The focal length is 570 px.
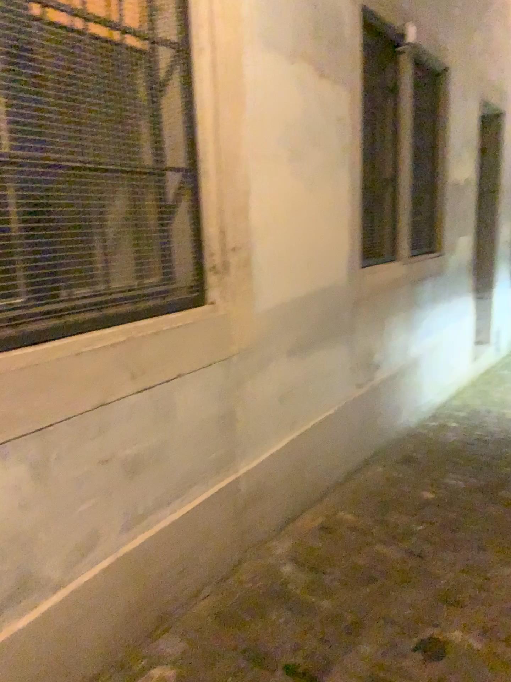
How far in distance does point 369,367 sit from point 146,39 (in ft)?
7.06

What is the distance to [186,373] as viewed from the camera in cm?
182

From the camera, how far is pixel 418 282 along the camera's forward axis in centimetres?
410

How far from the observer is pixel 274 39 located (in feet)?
6.99

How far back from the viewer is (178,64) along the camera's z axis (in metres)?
1.81

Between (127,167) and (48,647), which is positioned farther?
(127,167)

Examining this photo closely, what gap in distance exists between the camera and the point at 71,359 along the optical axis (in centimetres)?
141

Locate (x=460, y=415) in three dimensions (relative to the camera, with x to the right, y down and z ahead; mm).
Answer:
(1539, 612, 4246)

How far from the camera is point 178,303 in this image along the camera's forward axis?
1878 millimetres

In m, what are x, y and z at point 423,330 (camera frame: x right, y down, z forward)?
(1.26, -0.02, 4.23)

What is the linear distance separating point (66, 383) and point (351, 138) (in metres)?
2.05

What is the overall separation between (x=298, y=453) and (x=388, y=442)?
1.24m

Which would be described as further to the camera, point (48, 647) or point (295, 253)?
point (295, 253)

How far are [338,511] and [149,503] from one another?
3.86ft

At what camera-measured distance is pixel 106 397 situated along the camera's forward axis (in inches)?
59.8

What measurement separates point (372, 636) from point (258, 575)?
48 centimetres

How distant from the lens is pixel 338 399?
2.91 metres

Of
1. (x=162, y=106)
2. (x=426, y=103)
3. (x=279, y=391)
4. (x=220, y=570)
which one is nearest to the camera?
(x=162, y=106)

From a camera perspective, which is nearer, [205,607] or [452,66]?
[205,607]

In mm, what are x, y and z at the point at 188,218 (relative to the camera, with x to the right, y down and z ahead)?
(-219, -384, 1900)

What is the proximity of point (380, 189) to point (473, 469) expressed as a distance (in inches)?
67.9

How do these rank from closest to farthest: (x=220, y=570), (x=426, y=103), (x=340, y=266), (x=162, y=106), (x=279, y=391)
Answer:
(x=162, y=106) → (x=220, y=570) → (x=279, y=391) → (x=340, y=266) → (x=426, y=103)

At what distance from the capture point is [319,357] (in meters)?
2.69
